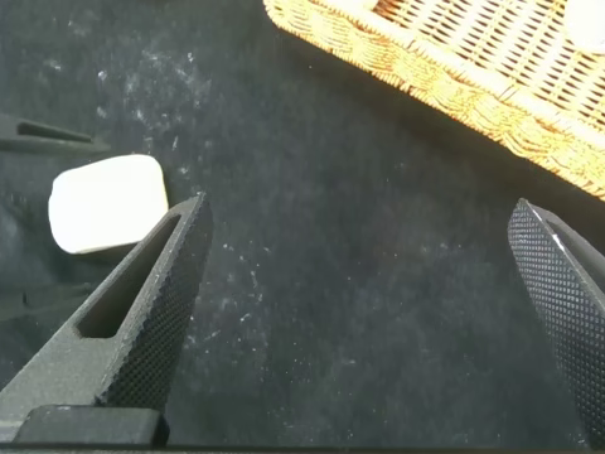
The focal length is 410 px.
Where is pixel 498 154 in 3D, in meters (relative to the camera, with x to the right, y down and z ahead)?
(0.129, -0.048, 0.261)

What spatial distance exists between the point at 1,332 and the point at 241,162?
231mm

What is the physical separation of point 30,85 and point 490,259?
38.0 centimetres

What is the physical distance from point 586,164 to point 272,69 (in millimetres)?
214

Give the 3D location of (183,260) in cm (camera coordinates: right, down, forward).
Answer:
(-3.1, 0.9, 10.9)

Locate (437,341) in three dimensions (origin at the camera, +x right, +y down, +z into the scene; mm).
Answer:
(88, 74, 259)

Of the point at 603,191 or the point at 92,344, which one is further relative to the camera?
the point at 603,191

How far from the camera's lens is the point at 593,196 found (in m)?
0.245

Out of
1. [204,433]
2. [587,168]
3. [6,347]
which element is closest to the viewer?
[587,168]

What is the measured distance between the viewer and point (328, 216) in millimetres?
283

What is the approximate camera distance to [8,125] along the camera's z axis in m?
0.271

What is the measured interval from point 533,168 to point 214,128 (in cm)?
22.3

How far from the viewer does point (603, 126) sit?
0.243m

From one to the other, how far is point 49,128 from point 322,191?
187 mm

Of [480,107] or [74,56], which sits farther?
[74,56]

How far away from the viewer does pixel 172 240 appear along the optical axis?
11.0 centimetres

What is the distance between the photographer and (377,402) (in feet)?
0.868

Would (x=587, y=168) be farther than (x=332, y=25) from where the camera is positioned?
No

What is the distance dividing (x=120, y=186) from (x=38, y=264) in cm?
9.9

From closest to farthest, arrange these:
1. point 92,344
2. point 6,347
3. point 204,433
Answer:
point 92,344
point 204,433
point 6,347

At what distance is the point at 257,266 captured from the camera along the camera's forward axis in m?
0.292

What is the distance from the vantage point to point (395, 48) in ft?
0.748

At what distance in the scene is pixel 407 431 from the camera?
0.848ft
